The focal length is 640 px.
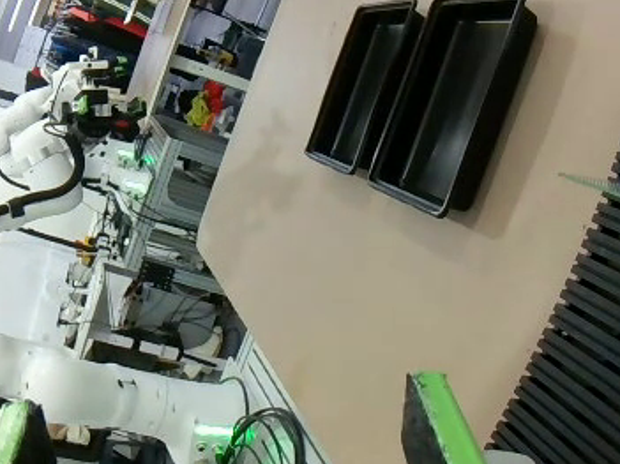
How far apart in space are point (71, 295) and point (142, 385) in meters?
1.780

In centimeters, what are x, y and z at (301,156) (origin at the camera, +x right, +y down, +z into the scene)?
(-1.1, -10.0, 83.7)

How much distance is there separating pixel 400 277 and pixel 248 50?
10.730 ft

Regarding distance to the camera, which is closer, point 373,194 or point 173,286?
point 373,194

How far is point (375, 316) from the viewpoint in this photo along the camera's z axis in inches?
22.53

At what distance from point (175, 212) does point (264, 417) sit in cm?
183.4

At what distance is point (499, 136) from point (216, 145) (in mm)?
2459

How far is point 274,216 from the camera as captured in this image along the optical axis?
86.4 cm

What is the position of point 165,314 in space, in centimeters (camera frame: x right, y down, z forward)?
(-75.7, 43.8, 328.2)

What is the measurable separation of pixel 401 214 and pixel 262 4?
4.537 metres

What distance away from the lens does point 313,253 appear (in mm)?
727

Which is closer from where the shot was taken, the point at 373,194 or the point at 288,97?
the point at 373,194

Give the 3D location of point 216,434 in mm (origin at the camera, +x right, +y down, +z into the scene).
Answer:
(-157, 350, 1054)

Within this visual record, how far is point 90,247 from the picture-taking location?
2841 mm

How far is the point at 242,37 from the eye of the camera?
12.853 ft

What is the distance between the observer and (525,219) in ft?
1.427

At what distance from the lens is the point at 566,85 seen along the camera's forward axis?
0.429 m

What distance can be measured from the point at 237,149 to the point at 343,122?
42.0 cm

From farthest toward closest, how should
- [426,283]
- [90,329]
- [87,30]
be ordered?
[87,30] → [90,329] → [426,283]

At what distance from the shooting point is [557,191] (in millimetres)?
412

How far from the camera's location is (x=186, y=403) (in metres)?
1.055

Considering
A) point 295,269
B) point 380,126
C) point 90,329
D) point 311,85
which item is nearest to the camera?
point 380,126

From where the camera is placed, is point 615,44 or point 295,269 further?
point 295,269
